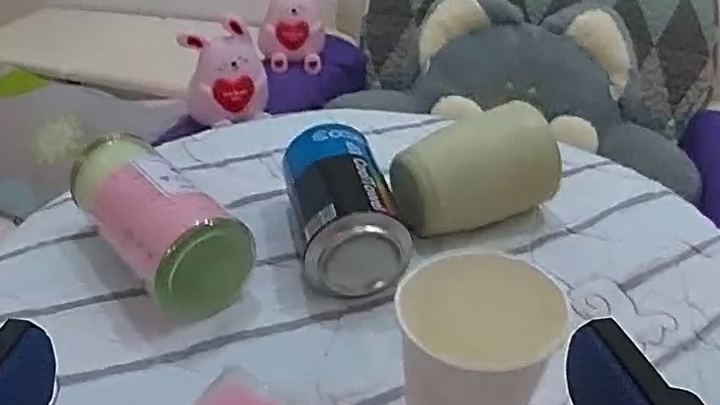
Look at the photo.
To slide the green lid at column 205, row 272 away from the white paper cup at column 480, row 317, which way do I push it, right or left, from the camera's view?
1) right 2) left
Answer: 2)
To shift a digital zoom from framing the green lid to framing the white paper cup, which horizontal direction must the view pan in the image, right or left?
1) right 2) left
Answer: 1)
